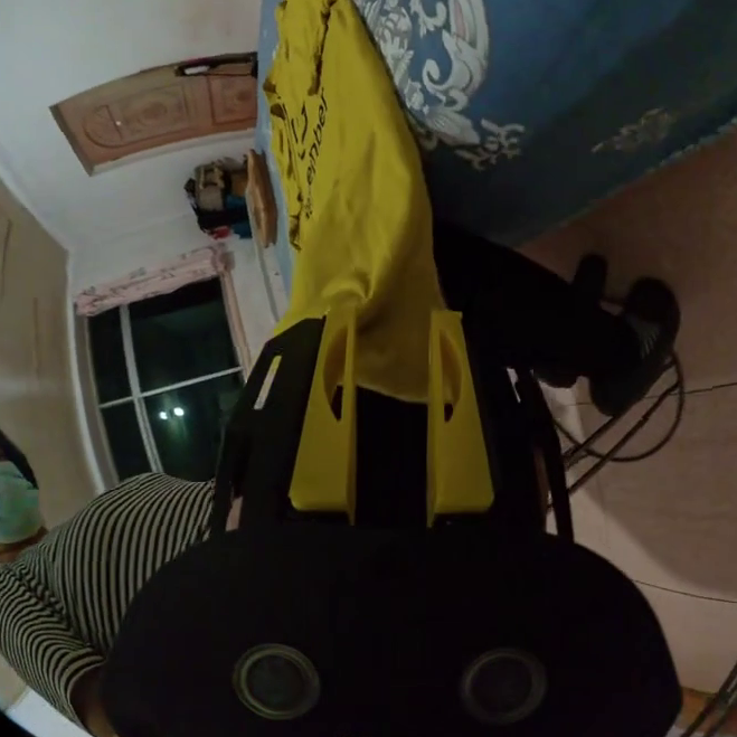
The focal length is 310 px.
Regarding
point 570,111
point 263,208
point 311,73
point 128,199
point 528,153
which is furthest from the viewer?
point 128,199

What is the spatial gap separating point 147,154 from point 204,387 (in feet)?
10.675

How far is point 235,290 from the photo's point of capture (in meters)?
4.314

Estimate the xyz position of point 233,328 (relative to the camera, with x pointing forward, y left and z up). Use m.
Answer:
(4.378, 1.997, 0.550)

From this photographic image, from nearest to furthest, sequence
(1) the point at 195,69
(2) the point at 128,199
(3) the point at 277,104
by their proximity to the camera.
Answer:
(3) the point at 277,104 < (1) the point at 195,69 < (2) the point at 128,199

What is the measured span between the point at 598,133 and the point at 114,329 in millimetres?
5703

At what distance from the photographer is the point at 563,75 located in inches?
5.07

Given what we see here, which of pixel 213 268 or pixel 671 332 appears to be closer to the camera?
pixel 671 332

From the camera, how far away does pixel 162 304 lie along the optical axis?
166.90 inches

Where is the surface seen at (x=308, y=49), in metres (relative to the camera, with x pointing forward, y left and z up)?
(0.383, 0.129, 0.577)

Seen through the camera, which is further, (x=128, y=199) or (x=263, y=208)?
(x=128, y=199)

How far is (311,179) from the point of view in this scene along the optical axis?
60.8 cm

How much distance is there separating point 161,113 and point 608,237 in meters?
4.217

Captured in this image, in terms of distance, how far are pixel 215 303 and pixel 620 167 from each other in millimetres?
4999

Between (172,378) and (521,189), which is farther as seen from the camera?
(172,378)

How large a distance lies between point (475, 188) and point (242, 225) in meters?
4.520

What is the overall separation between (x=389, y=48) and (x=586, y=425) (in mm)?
1240

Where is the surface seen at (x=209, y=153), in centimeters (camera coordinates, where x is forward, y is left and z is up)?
(320.5, 215.9, 270.0)

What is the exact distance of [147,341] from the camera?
4.162m

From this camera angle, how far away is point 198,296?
14.354ft

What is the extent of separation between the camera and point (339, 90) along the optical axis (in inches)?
12.60

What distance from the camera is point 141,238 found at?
154.18 inches

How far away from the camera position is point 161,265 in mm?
3936
